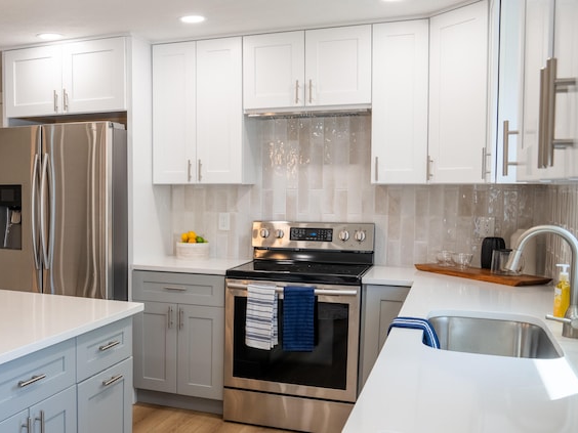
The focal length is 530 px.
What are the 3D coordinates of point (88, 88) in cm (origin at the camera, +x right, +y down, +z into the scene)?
(-129, -82, 339)

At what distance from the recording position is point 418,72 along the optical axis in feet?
9.74

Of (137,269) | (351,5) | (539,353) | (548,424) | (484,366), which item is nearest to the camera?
(548,424)

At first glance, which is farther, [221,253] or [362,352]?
[221,253]

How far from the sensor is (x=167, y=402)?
3371 mm

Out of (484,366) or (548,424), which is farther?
(484,366)

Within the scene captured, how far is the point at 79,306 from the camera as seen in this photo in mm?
2093

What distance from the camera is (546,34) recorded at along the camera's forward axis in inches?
33.9

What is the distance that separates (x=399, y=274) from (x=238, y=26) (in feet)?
5.66

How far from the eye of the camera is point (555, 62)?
69cm

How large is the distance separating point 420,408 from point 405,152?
2.08 meters

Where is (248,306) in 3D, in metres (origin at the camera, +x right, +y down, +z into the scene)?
(-0.23, 0.51, 2.99)

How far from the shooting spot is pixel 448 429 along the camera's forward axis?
1.03 metres

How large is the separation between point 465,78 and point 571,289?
143cm

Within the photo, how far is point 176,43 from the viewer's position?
11.2ft

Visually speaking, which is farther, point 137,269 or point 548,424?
point 137,269

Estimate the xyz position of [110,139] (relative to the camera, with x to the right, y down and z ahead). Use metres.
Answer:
(-1.07, -0.46, 3.17)

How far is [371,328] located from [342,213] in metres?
0.84

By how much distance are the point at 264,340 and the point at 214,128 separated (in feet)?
4.44

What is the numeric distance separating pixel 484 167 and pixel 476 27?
71 centimetres

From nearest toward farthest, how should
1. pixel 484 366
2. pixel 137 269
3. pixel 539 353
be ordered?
pixel 484 366 → pixel 539 353 → pixel 137 269

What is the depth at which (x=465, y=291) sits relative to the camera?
250 centimetres

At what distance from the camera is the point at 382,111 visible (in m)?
3.05
